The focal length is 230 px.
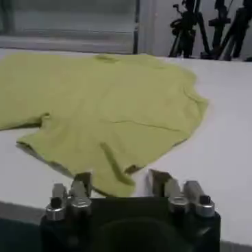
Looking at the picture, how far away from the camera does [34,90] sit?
43.5 centimetres

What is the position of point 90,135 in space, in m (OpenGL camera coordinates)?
(-0.047, -0.012, -0.302)

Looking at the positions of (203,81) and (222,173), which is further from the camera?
(203,81)

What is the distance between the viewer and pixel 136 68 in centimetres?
57.2

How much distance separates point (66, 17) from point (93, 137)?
1.407 meters

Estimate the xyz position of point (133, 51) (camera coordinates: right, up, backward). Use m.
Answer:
(0.035, 0.336, -1.035)

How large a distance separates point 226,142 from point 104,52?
952 mm

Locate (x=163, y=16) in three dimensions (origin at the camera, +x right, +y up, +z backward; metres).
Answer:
(0.240, 0.706, -1.485)

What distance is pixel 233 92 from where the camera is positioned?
461mm

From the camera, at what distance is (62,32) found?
1400 millimetres

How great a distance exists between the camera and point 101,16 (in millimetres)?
1425

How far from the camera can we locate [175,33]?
1.138 metres

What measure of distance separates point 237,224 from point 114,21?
56.90 inches

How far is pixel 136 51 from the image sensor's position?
1.030 m

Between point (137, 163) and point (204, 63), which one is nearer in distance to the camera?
point (137, 163)

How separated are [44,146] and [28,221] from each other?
9.4 cm

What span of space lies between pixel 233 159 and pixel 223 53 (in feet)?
3.661

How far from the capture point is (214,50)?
1.193m

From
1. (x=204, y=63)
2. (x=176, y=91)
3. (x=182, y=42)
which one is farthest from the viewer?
(x=182, y=42)

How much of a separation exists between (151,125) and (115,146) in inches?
2.93

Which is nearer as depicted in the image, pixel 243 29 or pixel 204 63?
pixel 204 63

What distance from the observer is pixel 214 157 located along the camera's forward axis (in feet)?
0.897

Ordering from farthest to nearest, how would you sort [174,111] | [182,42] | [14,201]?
[182,42] > [174,111] > [14,201]
